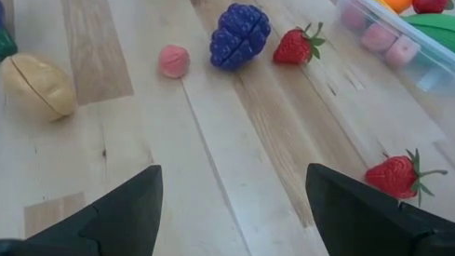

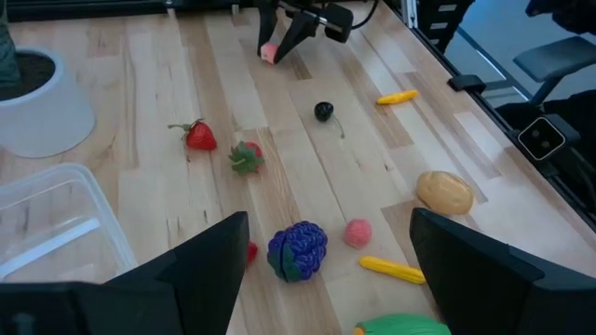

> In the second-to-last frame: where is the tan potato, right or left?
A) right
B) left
B) left
